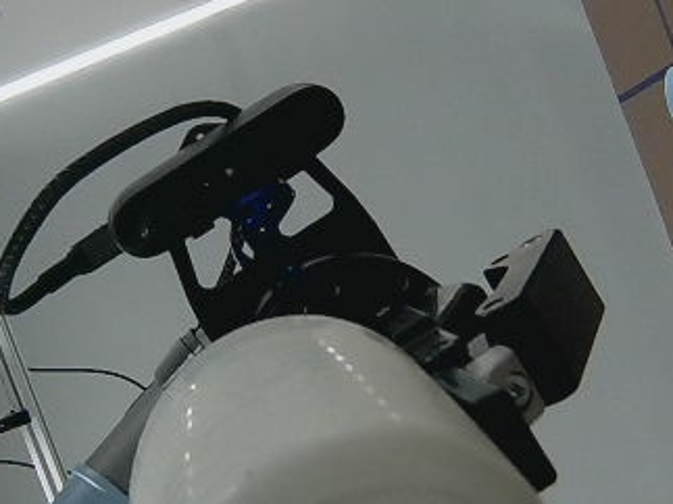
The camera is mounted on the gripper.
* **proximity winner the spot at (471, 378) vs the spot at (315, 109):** The spot at (471, 378)
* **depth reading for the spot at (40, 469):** 54.4 in
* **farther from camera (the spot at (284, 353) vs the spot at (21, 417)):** The spot at (21, 417)
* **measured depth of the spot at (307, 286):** 12.1 in
